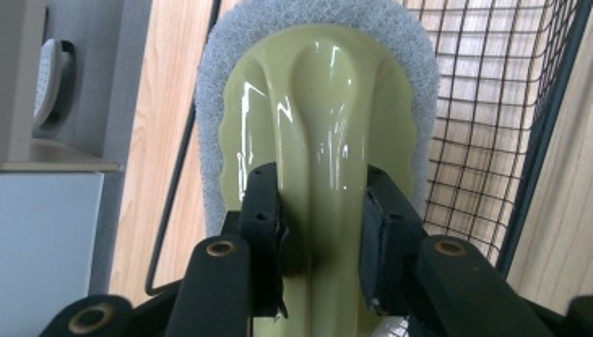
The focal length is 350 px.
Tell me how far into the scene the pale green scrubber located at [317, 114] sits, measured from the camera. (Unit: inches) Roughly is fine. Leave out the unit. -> 3
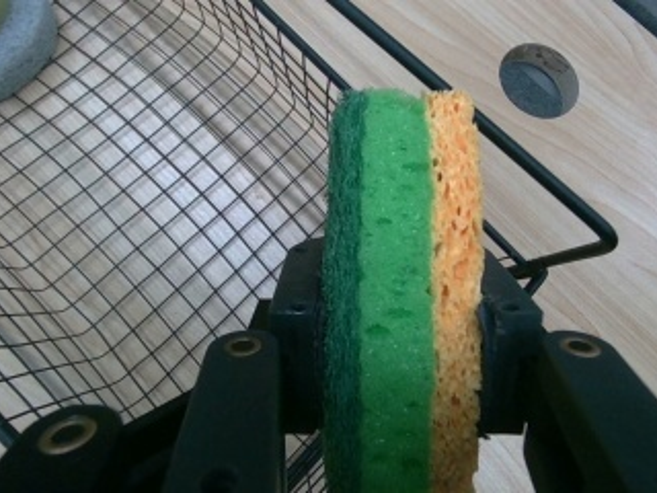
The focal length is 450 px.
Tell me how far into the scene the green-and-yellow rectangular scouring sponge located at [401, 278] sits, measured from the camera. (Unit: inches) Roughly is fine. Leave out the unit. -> 3
